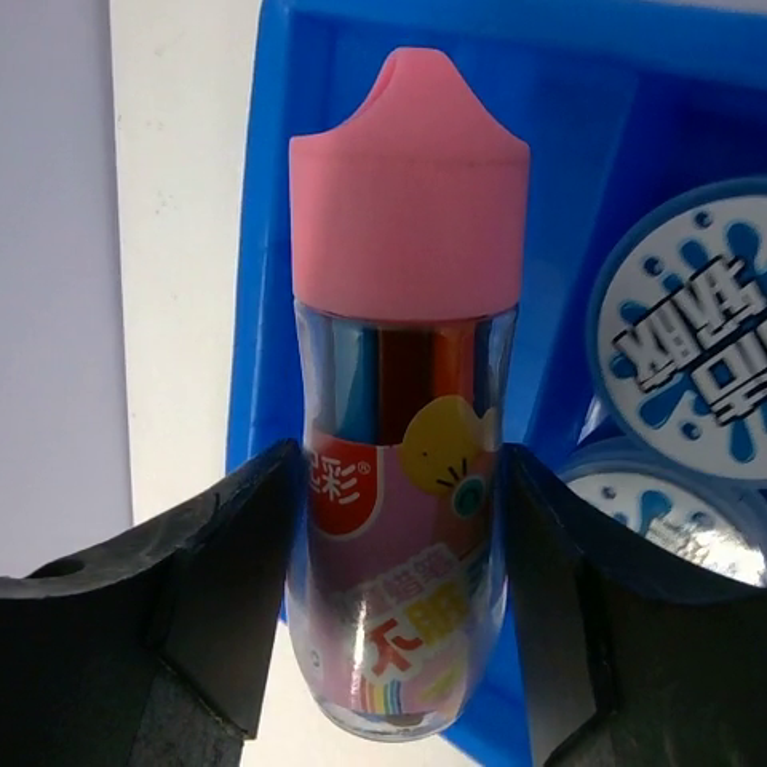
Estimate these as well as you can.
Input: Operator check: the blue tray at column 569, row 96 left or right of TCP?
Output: right
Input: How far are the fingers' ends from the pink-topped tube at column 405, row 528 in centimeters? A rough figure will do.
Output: 3
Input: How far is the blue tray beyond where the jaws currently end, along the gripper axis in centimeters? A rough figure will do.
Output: 7
